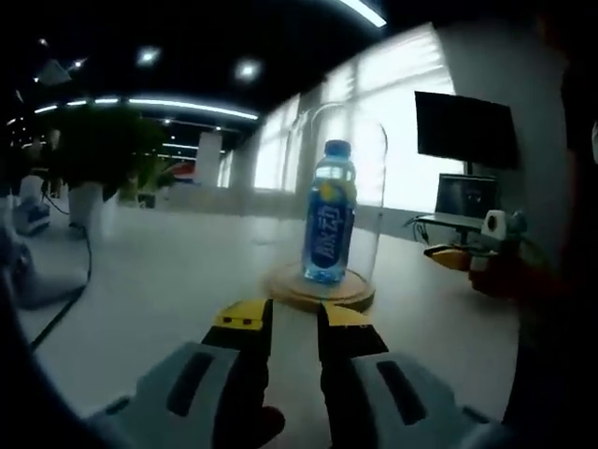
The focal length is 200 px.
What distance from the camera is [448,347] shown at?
0.425 ft

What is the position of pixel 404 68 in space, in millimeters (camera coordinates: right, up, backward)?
(993, 1463, -1338)

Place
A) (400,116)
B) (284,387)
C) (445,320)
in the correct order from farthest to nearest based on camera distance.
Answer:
(400,116), (445,320), (284,387)

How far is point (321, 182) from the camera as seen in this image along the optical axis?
269 mm

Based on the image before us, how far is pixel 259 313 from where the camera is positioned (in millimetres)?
92

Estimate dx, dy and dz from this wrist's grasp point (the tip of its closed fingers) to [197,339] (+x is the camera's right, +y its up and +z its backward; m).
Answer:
(-0.090, -0.056, -0.007)

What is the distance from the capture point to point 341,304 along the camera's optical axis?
21.7 cm

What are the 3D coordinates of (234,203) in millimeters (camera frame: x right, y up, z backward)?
(-418, 87, -1145)

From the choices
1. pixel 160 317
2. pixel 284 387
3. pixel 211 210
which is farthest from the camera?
pixel 211 210

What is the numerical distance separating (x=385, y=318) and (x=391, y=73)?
7.255ft

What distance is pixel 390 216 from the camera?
4.732 feet

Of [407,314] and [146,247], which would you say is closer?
[407,314]

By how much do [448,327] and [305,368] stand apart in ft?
0.605

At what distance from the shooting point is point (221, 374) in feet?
0.149

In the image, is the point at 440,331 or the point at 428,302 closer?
the point at 440,331

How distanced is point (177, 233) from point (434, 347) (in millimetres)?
628

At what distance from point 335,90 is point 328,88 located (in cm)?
22.3

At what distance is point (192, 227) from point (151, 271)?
1.356ft

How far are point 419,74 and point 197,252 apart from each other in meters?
2.056

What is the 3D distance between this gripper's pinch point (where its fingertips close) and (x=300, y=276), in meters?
0.173

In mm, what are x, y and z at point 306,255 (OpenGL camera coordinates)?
(4, -56, -291)

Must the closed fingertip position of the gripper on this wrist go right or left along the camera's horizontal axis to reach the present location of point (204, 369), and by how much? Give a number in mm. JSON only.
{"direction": "left", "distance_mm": 31}

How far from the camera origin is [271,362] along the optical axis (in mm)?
125

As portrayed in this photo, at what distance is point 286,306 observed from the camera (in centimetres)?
22.3

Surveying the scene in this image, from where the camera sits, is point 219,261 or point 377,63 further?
point 377,63

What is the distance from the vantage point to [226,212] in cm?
111.8

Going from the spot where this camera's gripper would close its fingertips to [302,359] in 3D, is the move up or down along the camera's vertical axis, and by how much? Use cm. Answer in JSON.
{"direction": "down", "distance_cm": 6.7}
